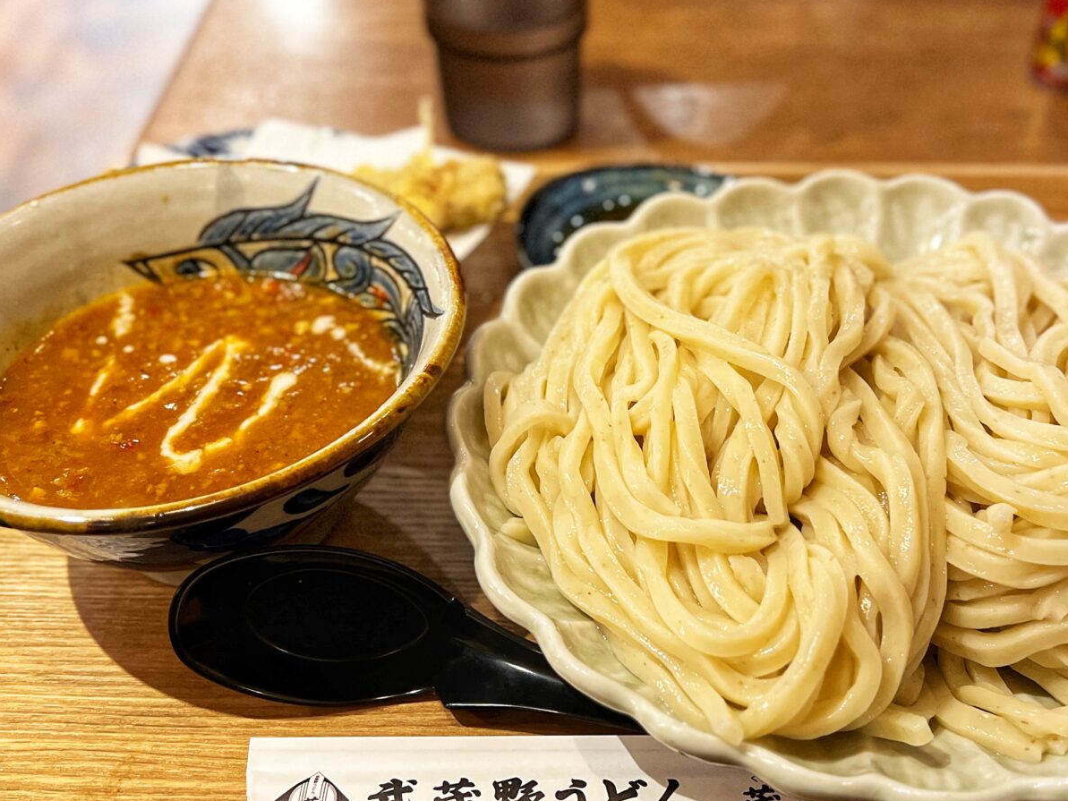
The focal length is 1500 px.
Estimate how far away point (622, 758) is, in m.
0.375
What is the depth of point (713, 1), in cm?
73.1
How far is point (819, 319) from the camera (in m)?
0.416
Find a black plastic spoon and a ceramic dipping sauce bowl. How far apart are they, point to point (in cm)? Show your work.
Black plastic spoon: pixel (355, 636), depth ≈ 39.1 cm
Ceramic dipping sauce bowl: pixel (157, 248), depth ≈ 44.0 cm
Offset across the image ≈ 12.7 cm
Depth offset = 44.0 - 39.1 = 4.9 cm
Total distance = √(offset across the image² + depth offset²) = √(12.7² + 4.9²) = 13.6 cm
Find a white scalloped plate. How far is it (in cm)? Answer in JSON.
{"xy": [861, 756], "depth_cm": 35.0}
